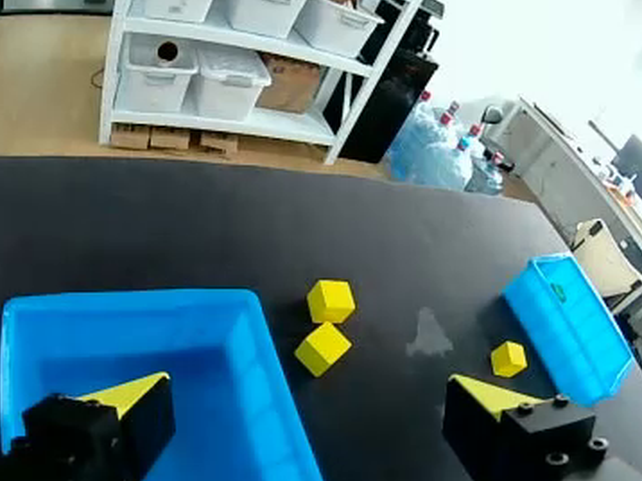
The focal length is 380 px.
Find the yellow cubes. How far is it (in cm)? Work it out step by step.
Location: (320, 347)
Edges: (305, 365), (339, 331)
Size in pixels = sqrt((339 - 305)**2 + (365 - 331)**2) = 48 px
Physical size ~ 4.1 cm
Distance from the camera = focal length * physical size / size in pixels = 380 * 4.1 / 48 = 32.5 cm
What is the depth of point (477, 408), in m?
0.085
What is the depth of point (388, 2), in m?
1.508
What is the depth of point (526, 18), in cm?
214.0
